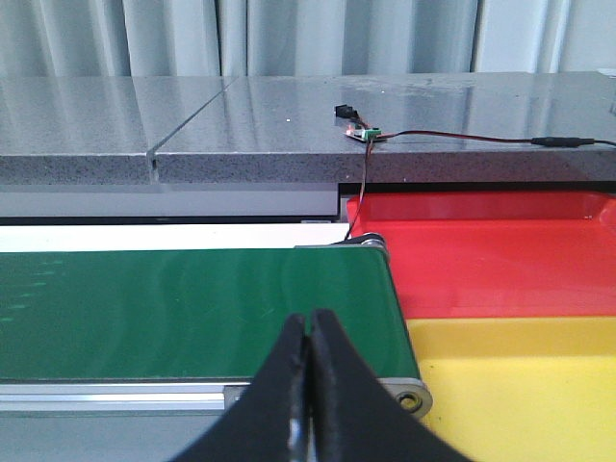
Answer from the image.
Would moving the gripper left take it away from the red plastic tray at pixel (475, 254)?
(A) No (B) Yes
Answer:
(B) Yes
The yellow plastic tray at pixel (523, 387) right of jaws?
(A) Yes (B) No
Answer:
(A) Yes
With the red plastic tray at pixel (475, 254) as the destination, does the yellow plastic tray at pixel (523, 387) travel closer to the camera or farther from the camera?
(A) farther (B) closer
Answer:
(A) farther
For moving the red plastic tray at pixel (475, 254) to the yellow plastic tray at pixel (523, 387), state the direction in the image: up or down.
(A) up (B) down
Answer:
(B) down
